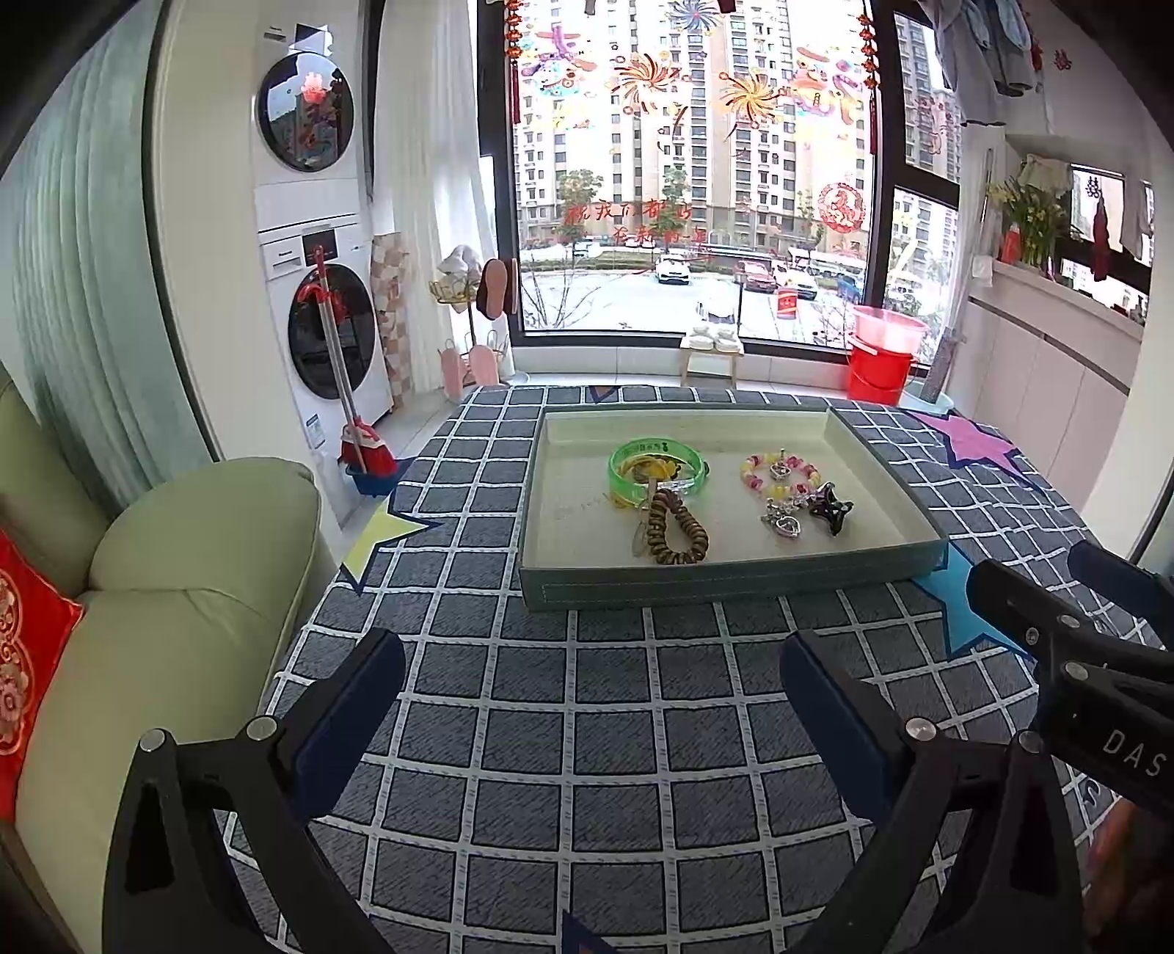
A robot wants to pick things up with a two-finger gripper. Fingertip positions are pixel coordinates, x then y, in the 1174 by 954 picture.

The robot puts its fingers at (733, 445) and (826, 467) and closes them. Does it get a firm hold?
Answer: No

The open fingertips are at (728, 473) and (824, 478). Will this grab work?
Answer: Yes

